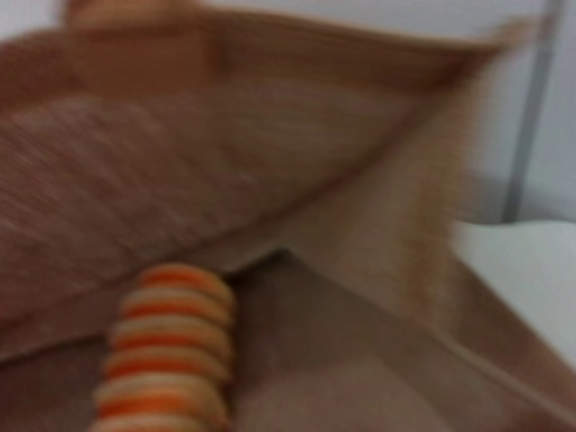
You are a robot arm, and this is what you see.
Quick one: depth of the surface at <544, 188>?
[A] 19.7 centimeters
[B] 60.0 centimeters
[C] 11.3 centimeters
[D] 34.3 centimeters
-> D
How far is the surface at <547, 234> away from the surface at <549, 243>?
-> 0.9 centimeters
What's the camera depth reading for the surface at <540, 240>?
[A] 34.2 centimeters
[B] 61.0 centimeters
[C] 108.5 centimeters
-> A
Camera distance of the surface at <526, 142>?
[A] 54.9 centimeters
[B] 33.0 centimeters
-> B
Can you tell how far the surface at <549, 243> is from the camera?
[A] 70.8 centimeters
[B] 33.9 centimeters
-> B
